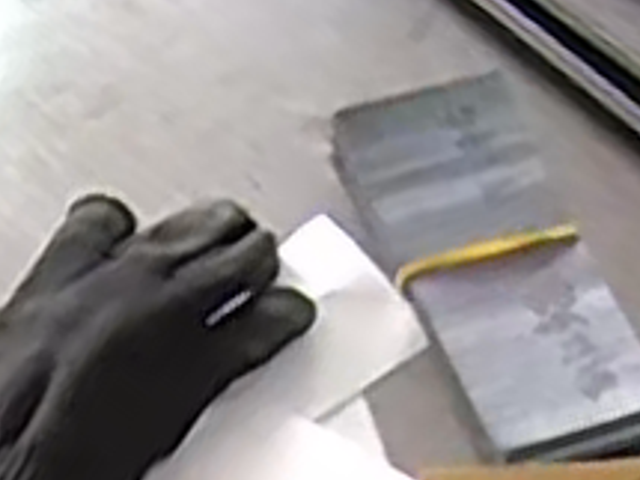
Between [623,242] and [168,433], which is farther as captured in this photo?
[623,242]

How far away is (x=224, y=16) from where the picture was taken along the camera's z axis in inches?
29.30

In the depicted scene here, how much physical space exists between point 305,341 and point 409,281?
0.148ft

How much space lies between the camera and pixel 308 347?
62.5cm

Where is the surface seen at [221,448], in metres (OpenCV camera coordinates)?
(-0.034, 0.072, 0.597)

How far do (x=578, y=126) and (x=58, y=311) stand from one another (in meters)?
0.22

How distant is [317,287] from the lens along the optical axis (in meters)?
0.65

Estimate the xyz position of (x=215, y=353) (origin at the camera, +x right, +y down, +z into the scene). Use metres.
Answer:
(-0.036, 0.040, 0.604)

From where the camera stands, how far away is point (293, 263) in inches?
25.72

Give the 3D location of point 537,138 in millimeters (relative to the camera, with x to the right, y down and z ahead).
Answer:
(84, -39, 679)

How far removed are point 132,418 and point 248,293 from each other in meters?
0.07

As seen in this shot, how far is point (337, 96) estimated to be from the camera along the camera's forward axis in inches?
27.92

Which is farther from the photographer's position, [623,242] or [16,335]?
[623,242]

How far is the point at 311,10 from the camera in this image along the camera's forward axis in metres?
0.75

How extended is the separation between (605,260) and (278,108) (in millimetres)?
148

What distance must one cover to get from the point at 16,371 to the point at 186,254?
0.08 meters

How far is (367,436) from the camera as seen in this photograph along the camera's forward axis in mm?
607

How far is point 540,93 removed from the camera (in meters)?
0.69

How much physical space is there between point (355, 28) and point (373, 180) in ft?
0.33

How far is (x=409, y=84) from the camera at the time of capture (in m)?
0.70
